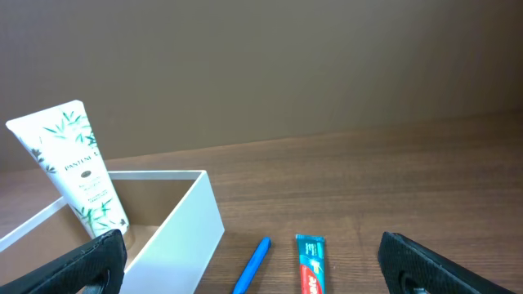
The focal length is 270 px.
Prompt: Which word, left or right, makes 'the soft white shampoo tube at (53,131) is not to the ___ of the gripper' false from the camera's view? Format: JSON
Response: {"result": "left"}

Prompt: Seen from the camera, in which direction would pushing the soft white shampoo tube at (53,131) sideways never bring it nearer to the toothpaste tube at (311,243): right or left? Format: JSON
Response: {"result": "left"}

